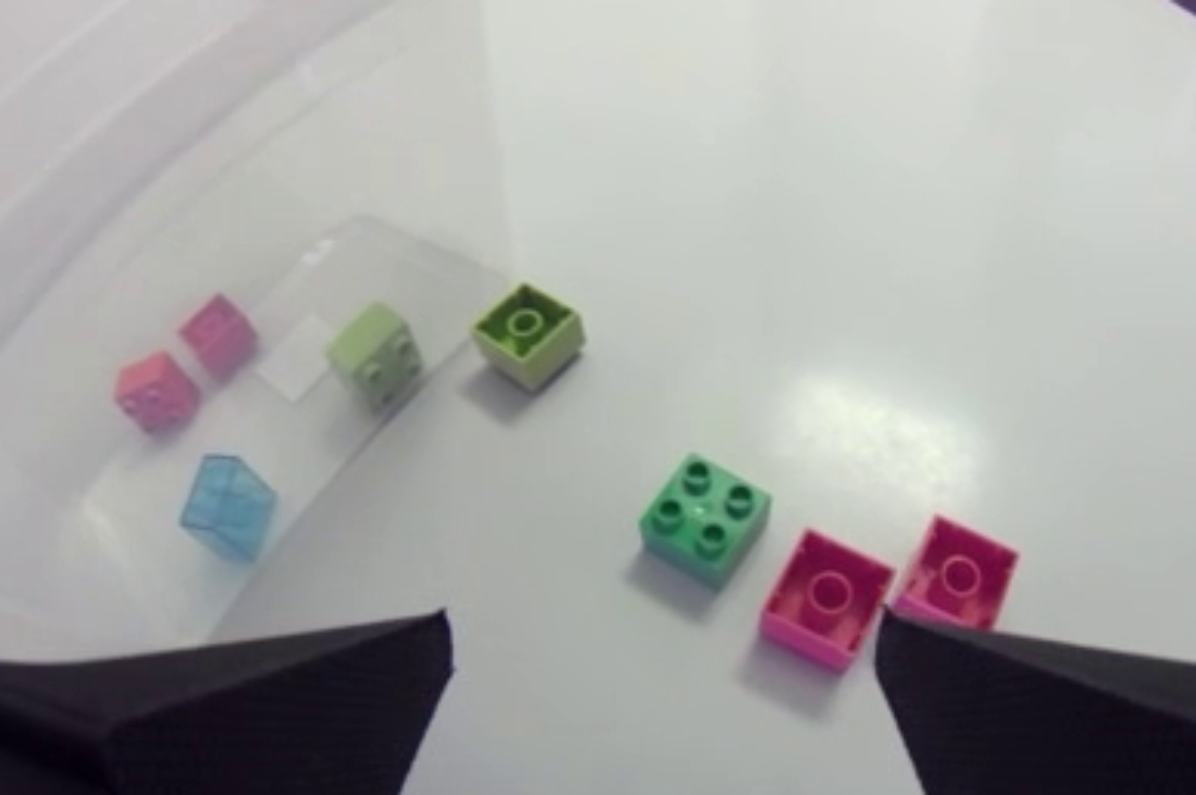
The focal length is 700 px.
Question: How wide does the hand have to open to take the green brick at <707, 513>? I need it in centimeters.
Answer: 3.3

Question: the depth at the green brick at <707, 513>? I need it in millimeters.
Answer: 221

